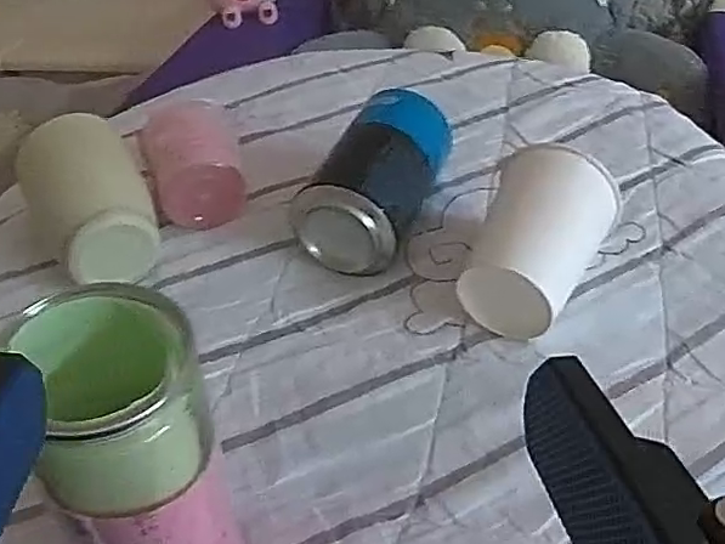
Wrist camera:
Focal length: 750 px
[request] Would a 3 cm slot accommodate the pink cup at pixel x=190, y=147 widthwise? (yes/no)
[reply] No
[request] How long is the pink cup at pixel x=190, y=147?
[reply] 8.6 cm
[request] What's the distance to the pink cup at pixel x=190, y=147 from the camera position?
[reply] 47.2 cm
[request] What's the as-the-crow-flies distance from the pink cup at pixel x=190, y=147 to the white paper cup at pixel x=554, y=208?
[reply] 22.7 cm
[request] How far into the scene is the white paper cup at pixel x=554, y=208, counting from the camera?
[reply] 36.1 cm
